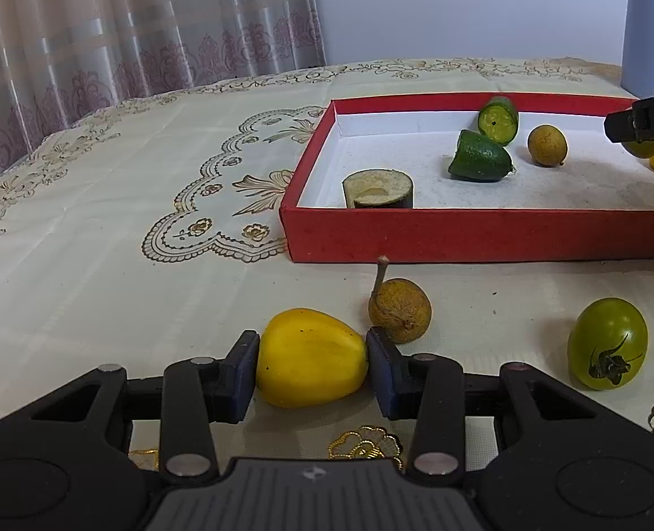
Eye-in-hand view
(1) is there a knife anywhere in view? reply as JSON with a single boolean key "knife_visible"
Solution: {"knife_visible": false}
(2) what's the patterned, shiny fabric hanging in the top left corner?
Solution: a curtain
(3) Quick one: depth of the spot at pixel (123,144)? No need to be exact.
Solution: 18 inches.
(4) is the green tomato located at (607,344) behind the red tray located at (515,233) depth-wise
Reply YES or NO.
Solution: NO.
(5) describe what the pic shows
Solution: A black two-finger gripper is positioned around a yellow fruit or vegetable on a cream patterned tablecloth, with other produce nearby and a red-rimmed white box holding cut green pieces and small round fruit behind it.
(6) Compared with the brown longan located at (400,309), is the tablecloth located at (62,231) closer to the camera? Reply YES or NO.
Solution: NO.
